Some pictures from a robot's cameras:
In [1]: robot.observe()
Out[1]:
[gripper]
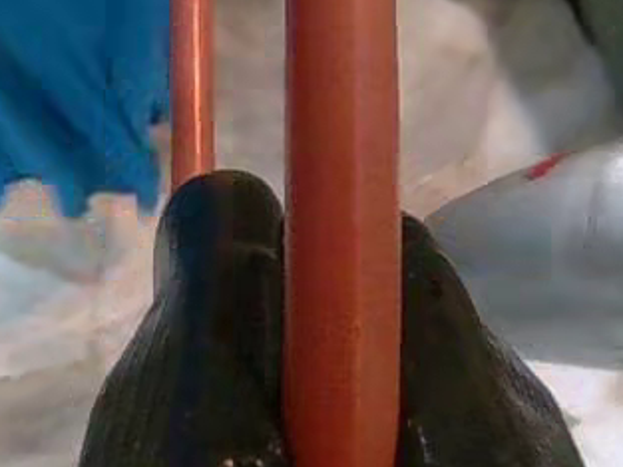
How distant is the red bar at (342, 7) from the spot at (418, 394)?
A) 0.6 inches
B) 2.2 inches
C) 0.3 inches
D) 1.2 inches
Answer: D
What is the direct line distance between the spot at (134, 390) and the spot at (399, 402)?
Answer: 0.8 inches
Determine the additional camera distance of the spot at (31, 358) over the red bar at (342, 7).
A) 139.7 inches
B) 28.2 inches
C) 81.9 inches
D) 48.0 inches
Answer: B
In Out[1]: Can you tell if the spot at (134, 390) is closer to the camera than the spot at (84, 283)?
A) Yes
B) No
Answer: A
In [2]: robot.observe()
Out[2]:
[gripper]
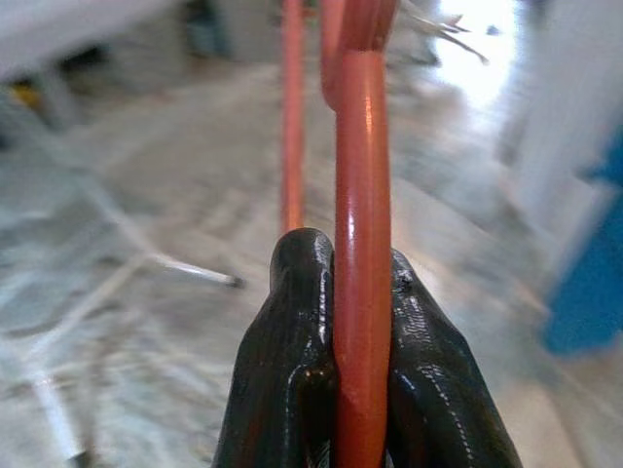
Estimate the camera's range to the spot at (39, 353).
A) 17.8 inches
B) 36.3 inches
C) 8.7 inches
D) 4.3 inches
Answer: B
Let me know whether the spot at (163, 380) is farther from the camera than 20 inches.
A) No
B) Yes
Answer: B
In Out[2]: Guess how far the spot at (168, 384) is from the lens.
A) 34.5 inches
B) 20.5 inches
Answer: A
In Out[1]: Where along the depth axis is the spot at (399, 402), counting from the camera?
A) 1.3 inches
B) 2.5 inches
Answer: B
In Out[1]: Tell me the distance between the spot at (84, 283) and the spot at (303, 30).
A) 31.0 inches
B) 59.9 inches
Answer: A
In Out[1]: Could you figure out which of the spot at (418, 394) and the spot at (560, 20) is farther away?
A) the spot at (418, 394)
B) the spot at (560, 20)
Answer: B
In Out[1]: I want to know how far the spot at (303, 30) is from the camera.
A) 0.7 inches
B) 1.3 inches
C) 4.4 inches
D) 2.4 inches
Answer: D
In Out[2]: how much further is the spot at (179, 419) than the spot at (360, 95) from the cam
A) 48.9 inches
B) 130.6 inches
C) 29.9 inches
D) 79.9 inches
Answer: C
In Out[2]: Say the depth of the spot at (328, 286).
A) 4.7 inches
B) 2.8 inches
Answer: B
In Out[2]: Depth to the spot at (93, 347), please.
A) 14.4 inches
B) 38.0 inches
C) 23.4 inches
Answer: B
